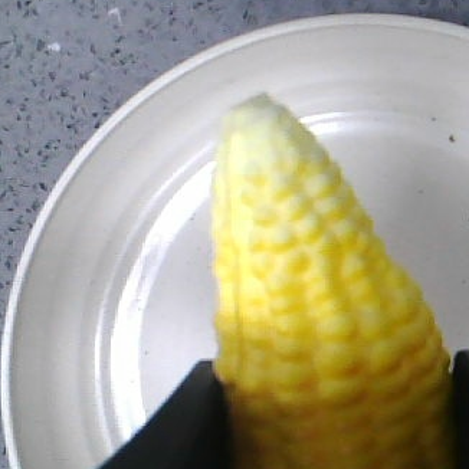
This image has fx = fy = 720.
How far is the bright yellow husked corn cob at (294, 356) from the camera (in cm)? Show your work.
Physical size ≈ 3.8 cm
Endpoints: (216, 366), (441, 338)
Size in pixels = √((441 − 216)² + (366 − 338)²) = 227 px
Depth = focal length × physical size / size in pixels = 720 × 3.8 / 227 = 12.1 cm
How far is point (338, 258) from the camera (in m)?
0.110
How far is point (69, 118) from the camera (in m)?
0.228
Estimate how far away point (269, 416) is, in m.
0.114
